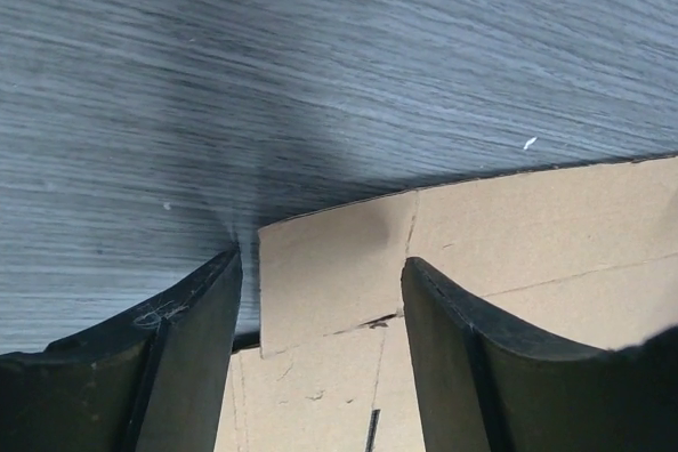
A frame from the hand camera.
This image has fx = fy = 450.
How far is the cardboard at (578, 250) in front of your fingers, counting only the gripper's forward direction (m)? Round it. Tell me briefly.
0.03 m more.

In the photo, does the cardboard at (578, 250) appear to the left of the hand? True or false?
False

